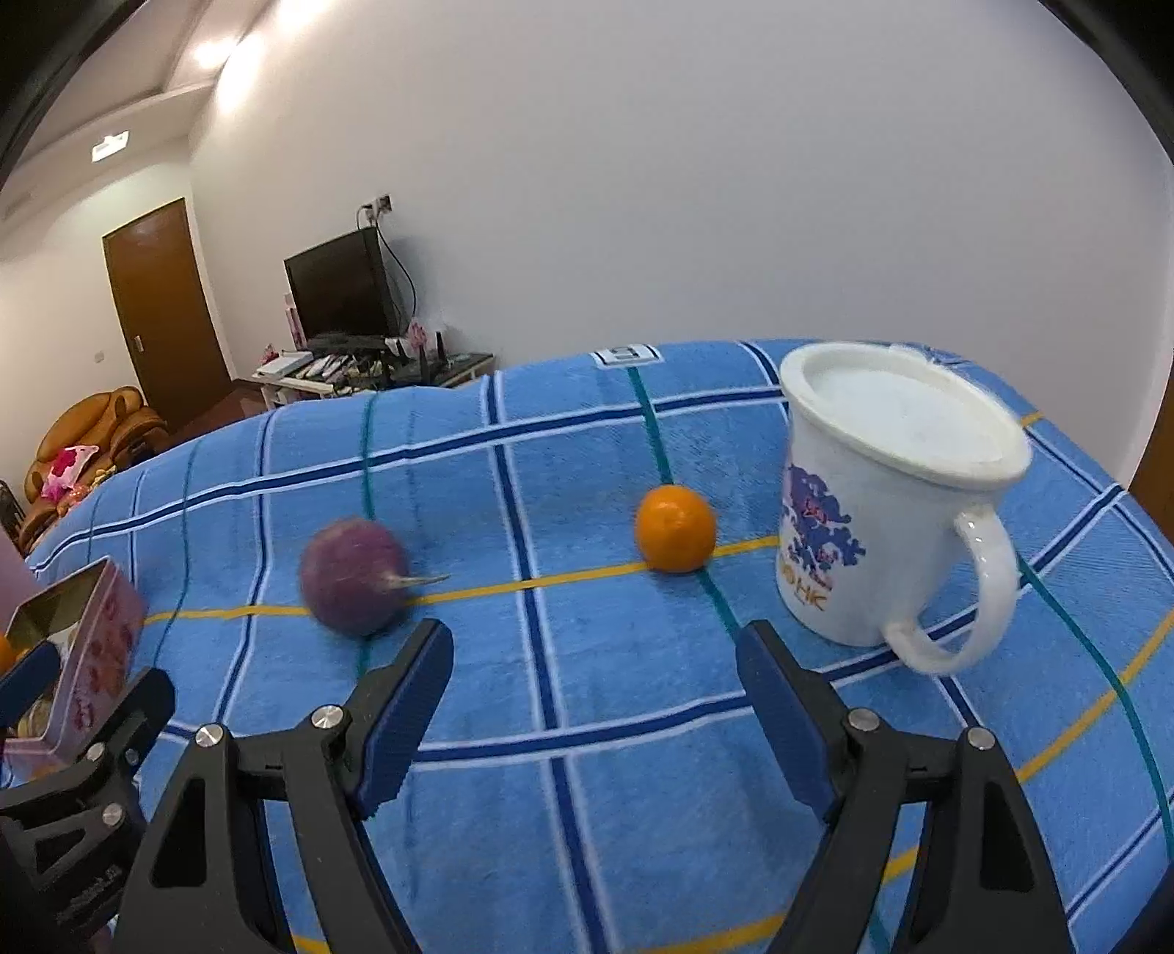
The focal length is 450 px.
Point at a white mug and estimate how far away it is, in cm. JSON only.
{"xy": [902, 459], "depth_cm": 10.0}
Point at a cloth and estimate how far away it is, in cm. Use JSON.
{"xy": [596, 793], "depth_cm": 12.5}
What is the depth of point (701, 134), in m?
0.749
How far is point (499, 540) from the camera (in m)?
0.221
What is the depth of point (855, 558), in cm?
13.1
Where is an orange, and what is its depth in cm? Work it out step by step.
Location: (674, 518)
Endpoints: (675, 485), (675, 572)
Apparent size = 572 - 485 = 87 px
Real size ≈ 3.8 cm
Distance from the camera = focal length · real size / apparent size = 450 · 3.8 / 87 = 19.7 cm
